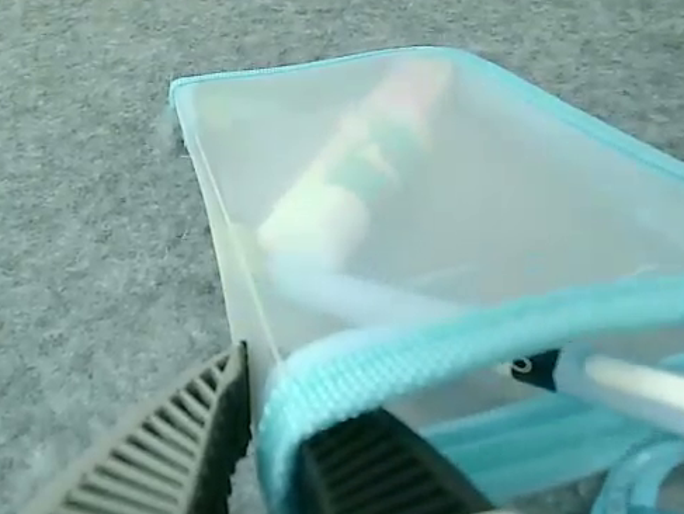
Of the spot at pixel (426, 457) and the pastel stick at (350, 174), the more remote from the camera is the pastel stick at (350, 174).
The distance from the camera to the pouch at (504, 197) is 8.0in.
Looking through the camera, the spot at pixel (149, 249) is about 8.5in away.
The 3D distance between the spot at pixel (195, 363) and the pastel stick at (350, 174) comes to 3.1in.
